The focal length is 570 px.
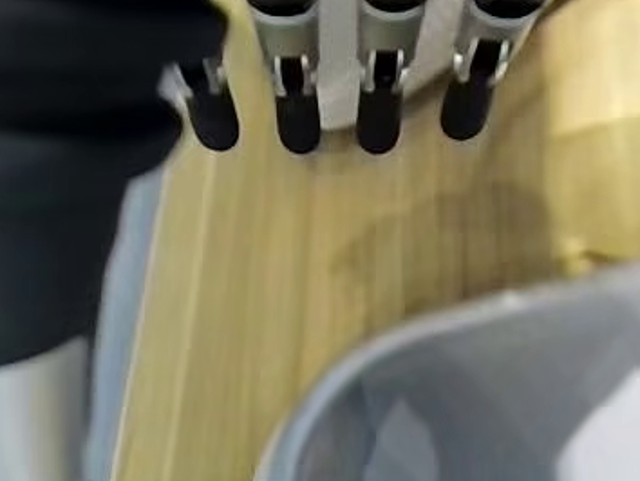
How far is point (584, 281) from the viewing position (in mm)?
132

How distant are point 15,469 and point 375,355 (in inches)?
3.90

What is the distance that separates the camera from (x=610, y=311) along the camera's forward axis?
0.429ft

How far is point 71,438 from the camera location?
0.231ft

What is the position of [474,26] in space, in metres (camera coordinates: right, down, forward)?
(0.033, -0.046, 0.121)

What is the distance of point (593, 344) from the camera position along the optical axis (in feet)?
0.441

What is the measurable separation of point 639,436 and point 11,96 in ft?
0.471

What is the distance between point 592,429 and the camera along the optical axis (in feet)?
0.452

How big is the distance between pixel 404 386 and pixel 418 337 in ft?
0.050

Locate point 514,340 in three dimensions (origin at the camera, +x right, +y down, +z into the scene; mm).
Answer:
(49, 25, 140)

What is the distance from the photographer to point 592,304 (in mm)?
132

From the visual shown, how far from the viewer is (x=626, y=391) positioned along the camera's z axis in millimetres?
134

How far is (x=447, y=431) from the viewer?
0.154 m

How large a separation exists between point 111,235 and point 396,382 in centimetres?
10.7

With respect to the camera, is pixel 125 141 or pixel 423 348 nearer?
pixel 125 141

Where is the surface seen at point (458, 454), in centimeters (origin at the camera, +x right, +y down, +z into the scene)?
(3.7, 5.8, 15.3)

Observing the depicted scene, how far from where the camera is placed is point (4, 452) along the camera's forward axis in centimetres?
6.5

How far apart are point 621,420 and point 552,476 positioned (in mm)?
22

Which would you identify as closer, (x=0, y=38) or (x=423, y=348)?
(x=0, y=38)
